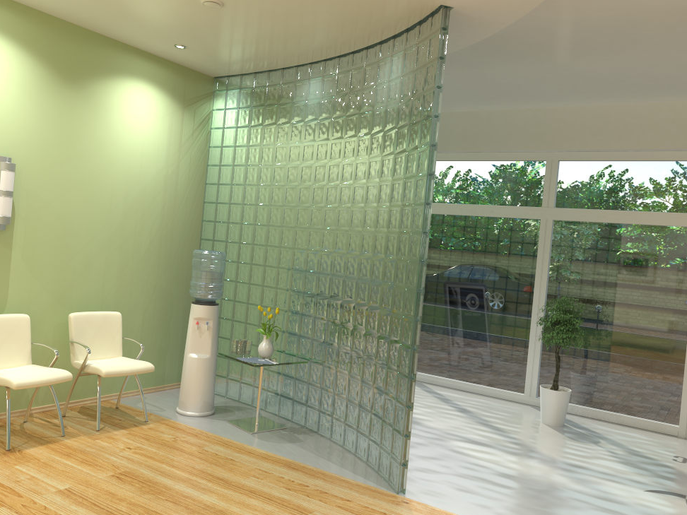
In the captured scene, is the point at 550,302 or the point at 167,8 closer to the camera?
the point at 167,8

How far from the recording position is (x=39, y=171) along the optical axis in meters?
5.24

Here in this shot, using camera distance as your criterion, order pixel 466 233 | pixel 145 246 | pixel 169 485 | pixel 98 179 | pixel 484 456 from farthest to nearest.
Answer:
pixel 466 233
pixel 145 246
pixel 98 179
pixel 484 456
pixel 169 485

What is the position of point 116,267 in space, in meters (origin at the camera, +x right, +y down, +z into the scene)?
(-2.15, 0.09, 5.94)

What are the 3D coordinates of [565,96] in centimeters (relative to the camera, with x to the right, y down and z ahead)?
(240, -174, 676)

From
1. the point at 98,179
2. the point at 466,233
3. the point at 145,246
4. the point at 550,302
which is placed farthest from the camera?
the point at 466,233

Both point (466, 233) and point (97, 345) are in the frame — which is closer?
point (97, 345)

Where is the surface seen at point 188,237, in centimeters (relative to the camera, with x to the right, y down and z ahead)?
(-164, -21, 666)

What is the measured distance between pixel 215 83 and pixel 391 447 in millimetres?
4321

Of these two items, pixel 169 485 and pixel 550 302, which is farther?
pixel 550 302

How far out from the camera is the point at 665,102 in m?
6.62

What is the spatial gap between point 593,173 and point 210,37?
445 cm

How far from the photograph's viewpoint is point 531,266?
7.47m

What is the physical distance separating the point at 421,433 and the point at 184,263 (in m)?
2.98

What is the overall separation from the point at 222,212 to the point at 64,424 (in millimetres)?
2559

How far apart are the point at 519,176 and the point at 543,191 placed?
1.14 feet

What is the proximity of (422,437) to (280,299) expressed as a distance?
183 cm

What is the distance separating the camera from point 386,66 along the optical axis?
5.03m

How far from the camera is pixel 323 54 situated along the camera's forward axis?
5569 millimetres

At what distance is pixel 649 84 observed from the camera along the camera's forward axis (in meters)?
6.05

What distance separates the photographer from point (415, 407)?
6788 mm

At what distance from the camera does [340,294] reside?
537 cm

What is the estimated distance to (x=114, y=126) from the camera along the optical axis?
19.0 feet
